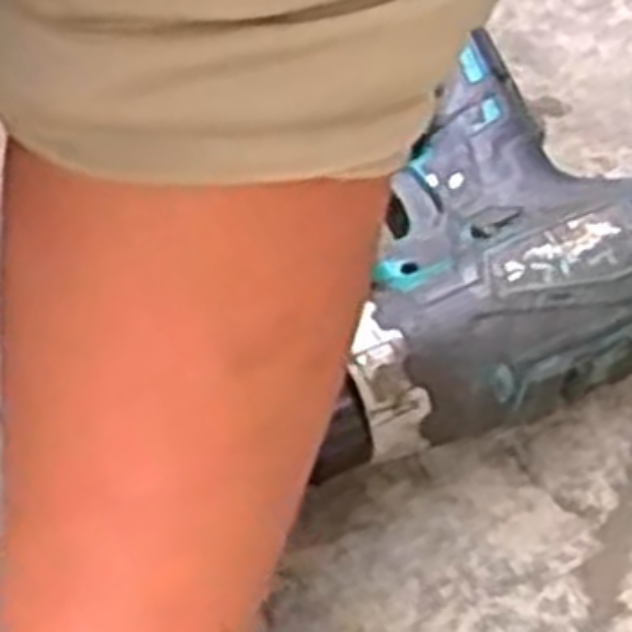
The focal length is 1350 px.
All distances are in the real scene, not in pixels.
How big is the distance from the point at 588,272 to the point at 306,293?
0.490 ft

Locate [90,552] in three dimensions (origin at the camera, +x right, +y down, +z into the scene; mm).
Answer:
(-47, 50, 282)

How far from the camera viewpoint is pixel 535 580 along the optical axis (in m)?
0.40

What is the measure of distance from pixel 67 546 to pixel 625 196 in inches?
8.67

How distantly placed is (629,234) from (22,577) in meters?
0.21

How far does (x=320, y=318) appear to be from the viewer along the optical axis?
0.927 ft

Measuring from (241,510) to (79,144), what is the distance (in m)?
0.08

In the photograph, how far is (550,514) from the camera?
41.2cm

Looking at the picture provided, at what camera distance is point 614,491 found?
41.7 centimetres

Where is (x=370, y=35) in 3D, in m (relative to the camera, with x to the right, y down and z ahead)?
(0.009, -0.049, 0.236)

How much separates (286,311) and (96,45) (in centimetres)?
6.5

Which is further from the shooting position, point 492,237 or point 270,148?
point 492,237

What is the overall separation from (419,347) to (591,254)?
63 mm

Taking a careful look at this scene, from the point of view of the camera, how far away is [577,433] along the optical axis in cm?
42.5

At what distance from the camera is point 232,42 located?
0.24 metres

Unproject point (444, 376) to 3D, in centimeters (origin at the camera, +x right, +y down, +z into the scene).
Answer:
(3.6, 1.7, 38.3)

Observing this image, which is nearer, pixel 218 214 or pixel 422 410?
pixel 218 214

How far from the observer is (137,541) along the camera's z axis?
282mm

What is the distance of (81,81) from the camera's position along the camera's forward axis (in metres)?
0.25

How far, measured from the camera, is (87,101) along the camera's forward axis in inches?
10.06
